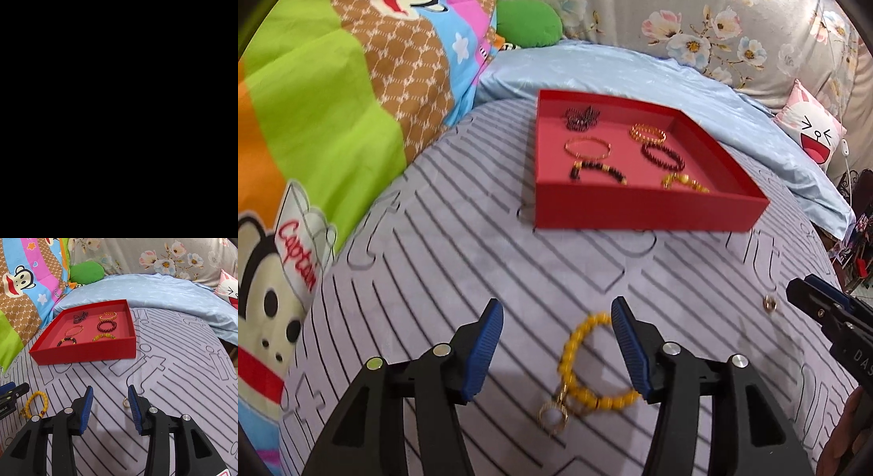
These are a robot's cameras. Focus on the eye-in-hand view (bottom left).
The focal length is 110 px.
- Depth estimate for pixel (120, 297), please.
- ~42.0 cm
- Give the 3D distance separating pixel (49, 427) and pixel (87, 311).
- ~39.3 cm
- Tell me the distance from the viewpoint to pixel (160, 342).
- ~25.1 cm
